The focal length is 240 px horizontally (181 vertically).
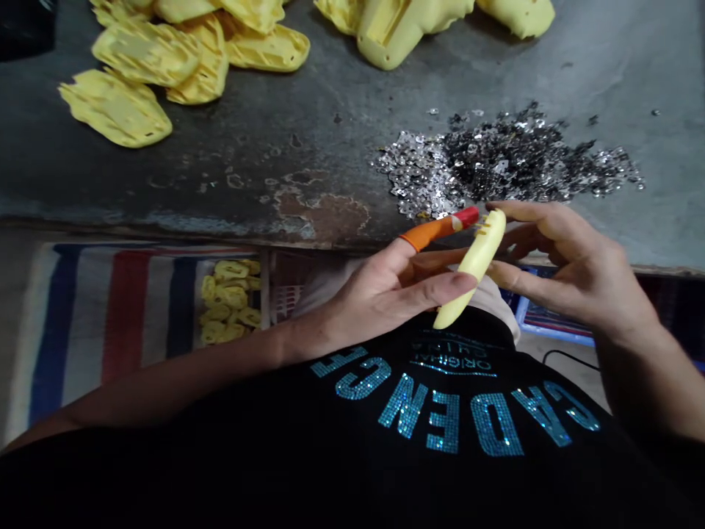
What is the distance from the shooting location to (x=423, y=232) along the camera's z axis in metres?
0.160

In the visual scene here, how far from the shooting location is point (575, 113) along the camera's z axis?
214mm

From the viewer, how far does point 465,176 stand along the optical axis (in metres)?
0.220

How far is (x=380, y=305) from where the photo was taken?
0.148 metres

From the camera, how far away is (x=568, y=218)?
117 mm

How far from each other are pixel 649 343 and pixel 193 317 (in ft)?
3.994

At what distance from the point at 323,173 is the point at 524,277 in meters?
0.236

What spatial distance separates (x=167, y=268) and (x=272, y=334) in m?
0.931

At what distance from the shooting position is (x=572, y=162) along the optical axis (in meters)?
0.205

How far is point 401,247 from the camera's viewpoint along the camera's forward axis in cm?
15.8

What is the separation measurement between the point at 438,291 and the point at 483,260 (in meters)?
0.041

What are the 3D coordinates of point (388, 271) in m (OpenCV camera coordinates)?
(0.024, 0.006, 0.158)

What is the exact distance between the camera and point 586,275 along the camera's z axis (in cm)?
11.4

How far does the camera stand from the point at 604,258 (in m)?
0.107

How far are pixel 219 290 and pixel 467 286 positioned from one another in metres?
1.064

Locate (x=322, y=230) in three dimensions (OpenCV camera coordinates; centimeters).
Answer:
(-2.9, -4.6, 25.9)

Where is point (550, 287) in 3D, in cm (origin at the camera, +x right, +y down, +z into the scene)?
(12.7, 2.0, 12.7)
